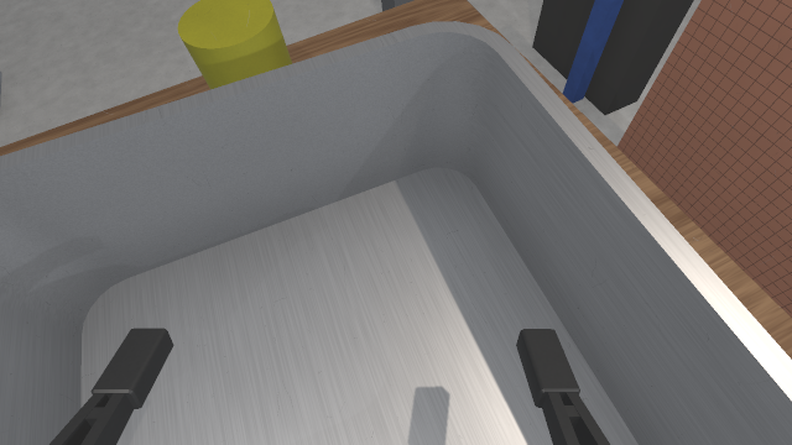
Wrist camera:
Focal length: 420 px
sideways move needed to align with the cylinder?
Left by 5.2 centimeters.
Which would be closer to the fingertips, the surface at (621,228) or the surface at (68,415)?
The surface at (621,228).
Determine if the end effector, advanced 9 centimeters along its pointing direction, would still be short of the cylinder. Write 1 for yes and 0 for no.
1
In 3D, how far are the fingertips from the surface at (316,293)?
7.5 centimeters.
